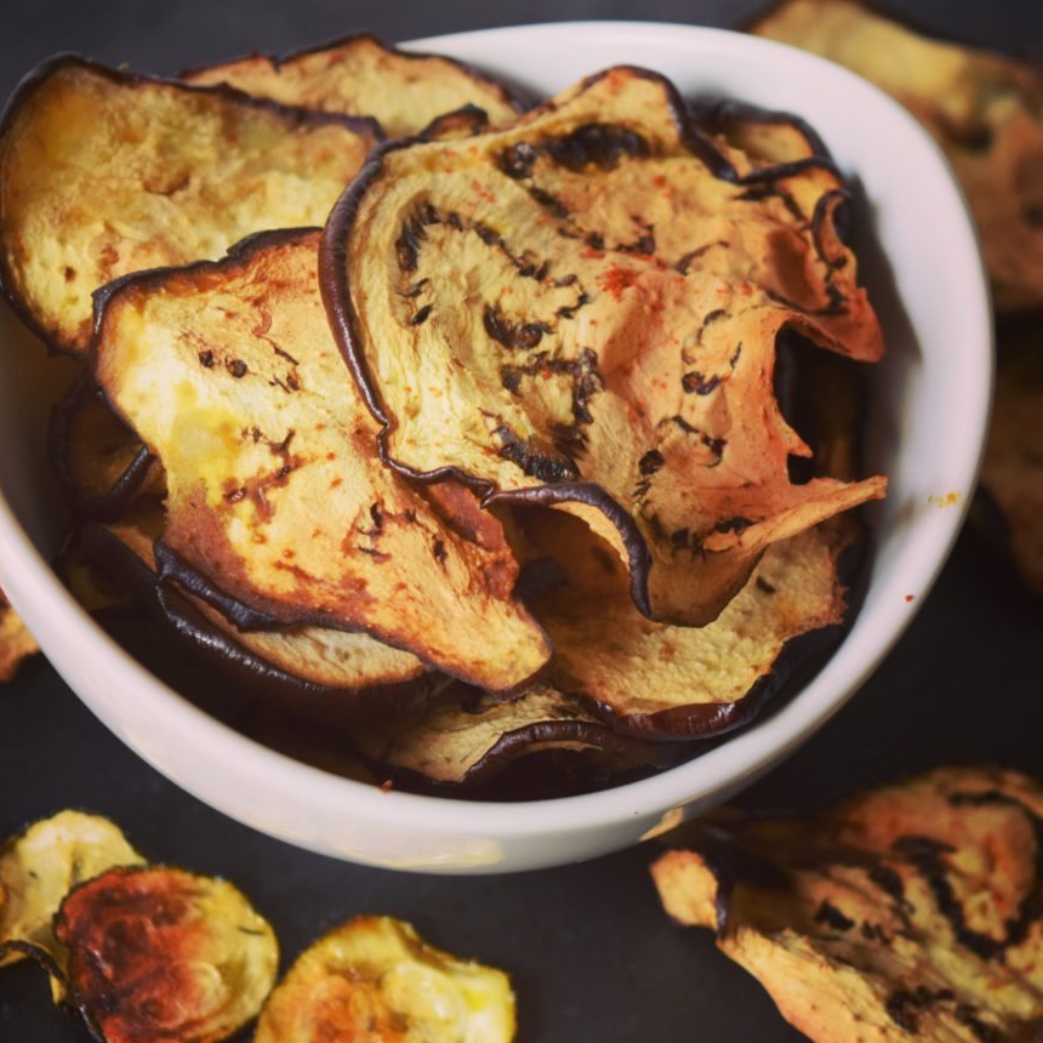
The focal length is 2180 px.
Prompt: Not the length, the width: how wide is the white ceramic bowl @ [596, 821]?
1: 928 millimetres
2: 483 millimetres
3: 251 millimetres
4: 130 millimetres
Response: 4

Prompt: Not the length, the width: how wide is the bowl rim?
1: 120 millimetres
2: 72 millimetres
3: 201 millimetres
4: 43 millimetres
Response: 1

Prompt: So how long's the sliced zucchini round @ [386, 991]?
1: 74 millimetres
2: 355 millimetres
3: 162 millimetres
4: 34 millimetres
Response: 4

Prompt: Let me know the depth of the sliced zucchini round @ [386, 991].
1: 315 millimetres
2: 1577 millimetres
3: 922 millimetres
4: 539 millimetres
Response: 1

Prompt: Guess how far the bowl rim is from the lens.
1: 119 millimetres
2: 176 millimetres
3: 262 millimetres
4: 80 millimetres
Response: 3

